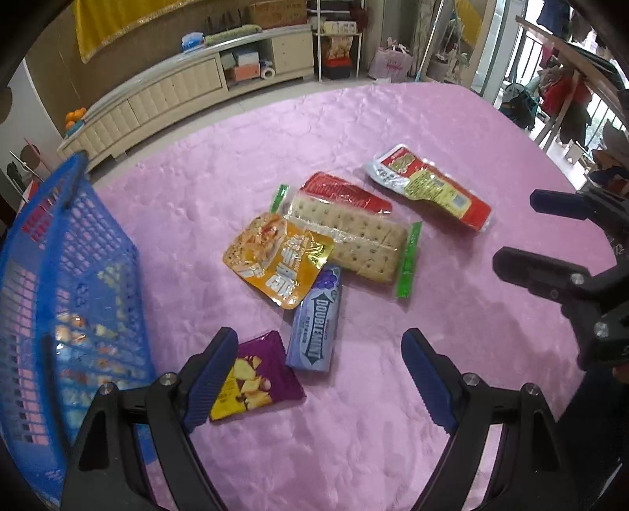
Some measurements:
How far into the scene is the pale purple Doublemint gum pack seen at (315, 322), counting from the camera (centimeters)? 16.0 centimeters
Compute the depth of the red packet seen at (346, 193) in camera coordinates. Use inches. 8.6 inches
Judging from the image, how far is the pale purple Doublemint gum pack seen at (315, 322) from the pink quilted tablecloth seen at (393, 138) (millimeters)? 261 millimeters
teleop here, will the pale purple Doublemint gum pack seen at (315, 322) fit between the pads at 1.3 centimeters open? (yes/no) no
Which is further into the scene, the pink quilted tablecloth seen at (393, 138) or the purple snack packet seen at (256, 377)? the pink quilted tablecloth
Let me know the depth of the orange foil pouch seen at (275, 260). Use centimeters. 18.4 centimeters
